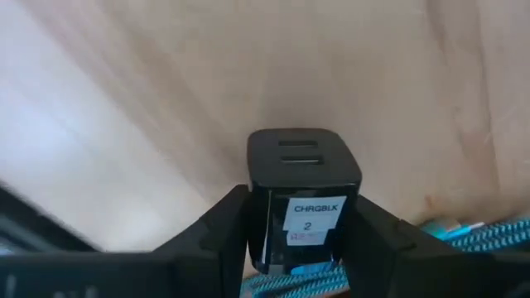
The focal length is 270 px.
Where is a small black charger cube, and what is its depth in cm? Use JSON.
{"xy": [304, 179], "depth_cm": 7.3}
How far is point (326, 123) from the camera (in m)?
0.102
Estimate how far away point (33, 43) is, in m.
0.082
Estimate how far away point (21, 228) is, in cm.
12.2
